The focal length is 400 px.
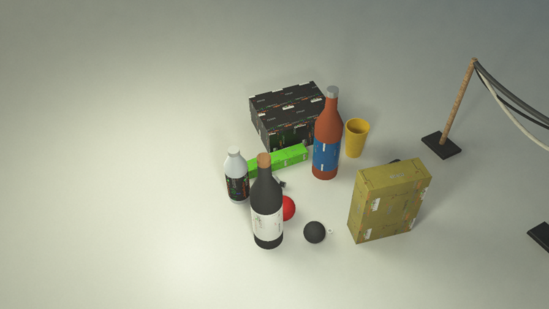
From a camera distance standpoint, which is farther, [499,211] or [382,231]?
[499,211]

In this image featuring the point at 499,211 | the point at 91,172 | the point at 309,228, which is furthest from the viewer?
the point at 91,172

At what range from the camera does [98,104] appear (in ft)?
4.72

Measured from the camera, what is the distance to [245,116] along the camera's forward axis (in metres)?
1.38

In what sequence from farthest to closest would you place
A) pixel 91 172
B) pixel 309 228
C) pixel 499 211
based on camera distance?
1. pixel 91 172
2. pixel 499 211
3. pixel 309 228

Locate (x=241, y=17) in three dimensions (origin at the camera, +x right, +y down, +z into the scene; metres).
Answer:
(-0.152, -0.634, 1.858)

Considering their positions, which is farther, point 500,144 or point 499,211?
point 500,144

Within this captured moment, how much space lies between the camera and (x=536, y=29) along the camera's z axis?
1.73 meters

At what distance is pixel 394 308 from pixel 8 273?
933 mm

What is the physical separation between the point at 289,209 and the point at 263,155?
25.7 centimetres

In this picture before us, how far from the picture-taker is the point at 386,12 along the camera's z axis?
6.099 ft

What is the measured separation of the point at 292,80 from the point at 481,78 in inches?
26.65

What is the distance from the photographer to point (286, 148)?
1.22 meters

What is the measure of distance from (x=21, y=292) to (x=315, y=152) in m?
0.81

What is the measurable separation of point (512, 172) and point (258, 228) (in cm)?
77.7

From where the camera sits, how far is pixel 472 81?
4.861 ft

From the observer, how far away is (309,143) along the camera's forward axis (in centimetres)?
126.5

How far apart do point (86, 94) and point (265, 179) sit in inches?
37.86

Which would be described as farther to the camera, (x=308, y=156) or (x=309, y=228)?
(x=308, y=156)

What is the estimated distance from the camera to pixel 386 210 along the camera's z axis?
942mm

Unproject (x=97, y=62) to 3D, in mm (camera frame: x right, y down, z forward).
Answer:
(-717, -374, 1628)

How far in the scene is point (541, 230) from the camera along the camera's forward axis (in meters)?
1.02

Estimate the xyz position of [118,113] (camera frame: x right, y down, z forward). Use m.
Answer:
(-0.545, -0.142, 1.402)
